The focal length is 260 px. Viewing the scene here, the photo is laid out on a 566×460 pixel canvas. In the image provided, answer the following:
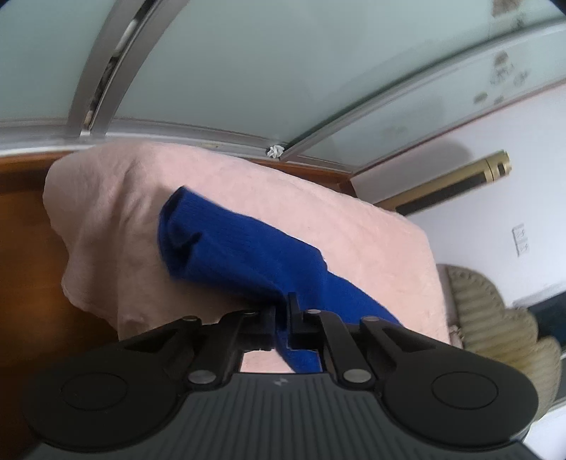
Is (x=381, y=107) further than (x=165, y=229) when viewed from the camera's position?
Yes

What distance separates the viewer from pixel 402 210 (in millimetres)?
1272

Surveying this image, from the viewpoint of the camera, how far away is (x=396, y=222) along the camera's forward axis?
505mm

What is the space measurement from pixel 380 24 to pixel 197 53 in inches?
16.91

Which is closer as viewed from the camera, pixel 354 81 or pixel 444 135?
pixel 354 81

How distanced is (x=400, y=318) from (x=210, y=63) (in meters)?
0.610

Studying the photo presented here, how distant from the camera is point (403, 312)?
39.0 cm

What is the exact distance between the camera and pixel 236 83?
569mm

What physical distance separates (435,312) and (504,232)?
3.446 feet

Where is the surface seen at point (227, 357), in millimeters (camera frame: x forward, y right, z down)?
(68, -14, 34)

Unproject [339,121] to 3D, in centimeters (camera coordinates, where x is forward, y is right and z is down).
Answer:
(83.9, 20.9, -38.8)

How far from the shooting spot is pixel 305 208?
0.255 m

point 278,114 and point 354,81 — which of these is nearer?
point 354,81

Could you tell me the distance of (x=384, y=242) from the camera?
0.404 meters

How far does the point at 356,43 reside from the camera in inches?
20.28

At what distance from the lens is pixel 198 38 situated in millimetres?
391

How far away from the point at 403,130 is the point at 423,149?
0.356m
